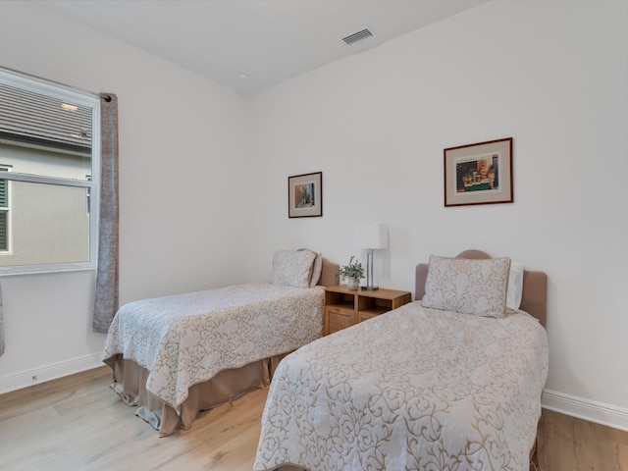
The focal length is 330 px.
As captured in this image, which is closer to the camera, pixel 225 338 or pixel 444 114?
pixel 225 338

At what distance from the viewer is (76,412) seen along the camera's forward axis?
88.0 inches

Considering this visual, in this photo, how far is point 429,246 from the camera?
2812 millimetres

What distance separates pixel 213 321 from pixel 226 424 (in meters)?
0.65

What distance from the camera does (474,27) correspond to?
2588mm

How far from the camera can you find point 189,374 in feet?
6.82

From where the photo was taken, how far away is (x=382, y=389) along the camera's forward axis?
119 cm

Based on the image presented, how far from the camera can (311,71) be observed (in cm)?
362

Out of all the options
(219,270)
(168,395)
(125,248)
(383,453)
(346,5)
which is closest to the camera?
(383,453)

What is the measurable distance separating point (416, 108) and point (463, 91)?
1.28 ft

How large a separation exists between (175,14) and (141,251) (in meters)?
2.11

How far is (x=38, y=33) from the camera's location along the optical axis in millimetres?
2604

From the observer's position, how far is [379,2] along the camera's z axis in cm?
252

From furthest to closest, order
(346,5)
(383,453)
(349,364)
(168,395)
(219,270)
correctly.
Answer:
(219,270)
(346,5)
(168,395)
(349,364)
(383,453)

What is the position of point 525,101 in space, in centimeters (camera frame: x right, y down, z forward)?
(152, -96, 238)

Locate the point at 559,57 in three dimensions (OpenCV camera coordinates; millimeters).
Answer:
(1678, -1216, 2258)

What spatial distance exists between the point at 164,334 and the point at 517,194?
2.61m

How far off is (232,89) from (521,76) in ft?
10.1

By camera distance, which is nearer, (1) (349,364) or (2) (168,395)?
(1) (349,364)

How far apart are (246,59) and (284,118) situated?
74 centimetres

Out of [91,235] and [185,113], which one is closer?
[91,235]

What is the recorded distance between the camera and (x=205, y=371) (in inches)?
85.7

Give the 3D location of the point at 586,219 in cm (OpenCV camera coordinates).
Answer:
(178, -11, 217)
